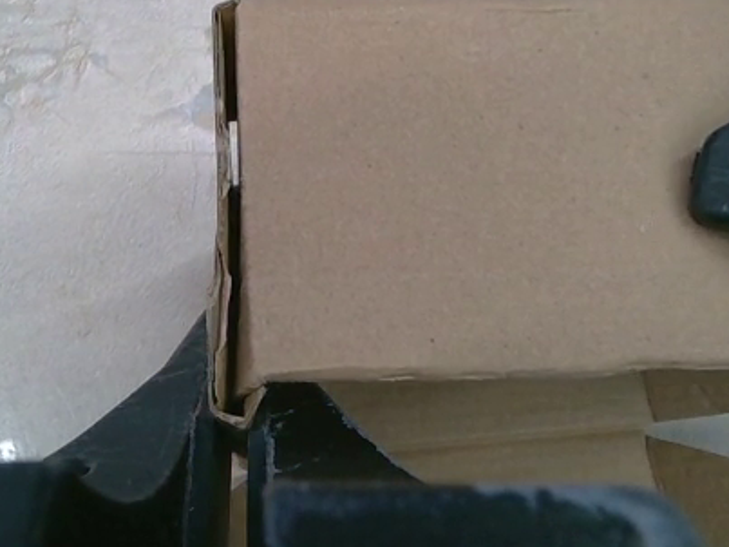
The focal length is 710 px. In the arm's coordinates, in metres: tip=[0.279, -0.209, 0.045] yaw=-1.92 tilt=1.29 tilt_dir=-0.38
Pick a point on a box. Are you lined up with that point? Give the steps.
Box: pixel (453, 174)
Spot straight below the gripper: (247, 332)
Offset right in the image ≈ 0.025 m
Offset up in the image ≈ 0.006 m
Image right, in the arm's axes = (cos(yaw), sin(yaw)) = (cos(-1.92), sin(-1.92)) = (-0.342, -0.940)
Image up, in the arm's axes = (-sin(yaw), cos(yaw)) = (0.940, -0.342)
Move = offset right × image right + offset up × image up = 0.025 × (-0.342, -0.940) + 0.006 × (0.940, -0.342) = (-0.003, -0.026) m
New position = tip + move = (0.279, -0.209) + (-0.003, -0.026) = (0.276, -0.235) m
Length of the move = √((-0.003)² + (-0.026)²) = 0.026 m
Lined up (within 0.02 m)? 0.026 ≥ 0.02, so no
